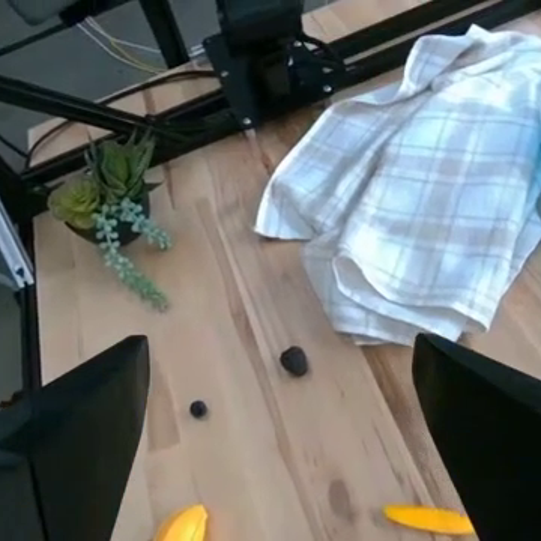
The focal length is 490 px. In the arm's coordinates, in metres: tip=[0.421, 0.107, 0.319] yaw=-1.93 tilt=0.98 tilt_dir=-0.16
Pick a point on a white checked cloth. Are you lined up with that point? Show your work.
White checked cloth: pixel (406, 185)
Going straight down, the gripper lands at: (373, 526)
Error right in the image ≈ 0.078 m
Error up in the image ≈ 0.305 m
Image right, in the arm's axes = (cos(yaw), sin(yaw)) = (cos(-1.93), sin(-1.93)) = (-0.352, -0.936)
Image up, in the arm's axes = (-sin(yaw), cos(yaw)) = (0.936, -0.352)
Move = error right × image right + error up × image up = 0.078 × (-0.352, -0.936) + 0.305 × (0.936, -0.352) = (0.258, -0.180) m
Goal = tip + move = (0.421, 0.107) + (0.258, -0.180) = (0.679, -0.073) m
Length of the move = √(0.258² + (-0.180)²) = 0.315 m
Lined up (within 0.02 m)? 0.315 ≥ 0.02, so no
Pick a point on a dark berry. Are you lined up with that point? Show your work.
Dark berry: pixel (293, 359)
Going straight down, the gripper lands at: (373, 526)
Error right in the image ≈ -0.050 m
Error up in the image ≈ 0.132 m
Image right, in the arm's axes = (cos(yaw), sin(yaw)) = (cos(-1.93), sin(-1.93)) = (-0.352, -0.936)
Image up, in the arm's axes = (-sin(yaw), cos(yaw)) = (0.936, -0.352)
Move = error right × image right + error up × image up = -0.050 × (-0.352, -0.936) + 0.132 × (0.936, -0.352) = (0.141, 0.000) m
Goal = tip + move = (0.421, 0.107) + (0.141, 0.000) = (0.562, 0.107) m
Length of the move = √(0.141² + 0.000²) = 0.141 m
Lined up (within 0.02 m)? 0.141 ≥ 0.02, so no
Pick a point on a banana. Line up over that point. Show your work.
Banana: pixel (430, 519)
Going straight down, the gripper lands at: (373, 526)
Error right in the image ≈ 0.042 m
Error up in the image ≈ 0.002 m
Image right, in the arm's axes = (cos(yaw), sin(yaw)) = (cos(-1.93), sin(-1.93)) = (-0.352, -0.936)
Image up, in the arm's axes = (-sin(yaw), cos(yaw)) = (0.936, -0.352)
Move = error right × image right + error up × image up = 0.042 × (-0.352, -0.936) + 0.002 × (0.936, -0.352) = (-0.013, -0.040) m
Goal = tip + move = (0.421, 0.107) + (-0.013, -0.040) = (0.408, 0.067) m
Length of the move = √((-0.013)² + (-0.040)²) = 0.042 m
Lined up before the move (within 0.02 m)? 0.042 ≥ 0.02, so no
